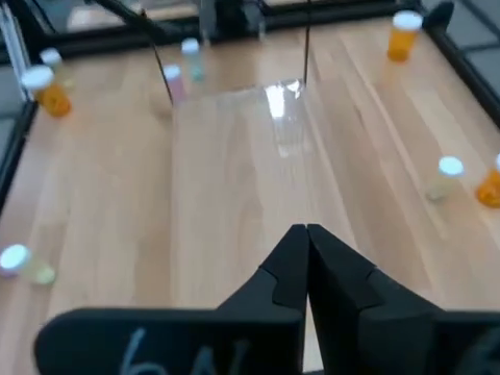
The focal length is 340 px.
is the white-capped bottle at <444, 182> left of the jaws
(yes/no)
No.
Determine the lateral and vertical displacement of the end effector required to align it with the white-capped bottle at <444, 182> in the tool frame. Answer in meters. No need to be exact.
Right: 0.20 m, down: 0.08 m.
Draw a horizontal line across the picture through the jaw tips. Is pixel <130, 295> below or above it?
Below.
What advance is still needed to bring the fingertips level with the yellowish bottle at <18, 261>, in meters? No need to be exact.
0.20 m.
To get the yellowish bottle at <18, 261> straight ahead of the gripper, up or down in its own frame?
Down.
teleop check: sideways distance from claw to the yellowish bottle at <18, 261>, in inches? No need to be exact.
Left: 11 in.
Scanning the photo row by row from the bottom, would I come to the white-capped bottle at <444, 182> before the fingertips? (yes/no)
No.
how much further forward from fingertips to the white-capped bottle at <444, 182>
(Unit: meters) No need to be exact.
0.28 m.
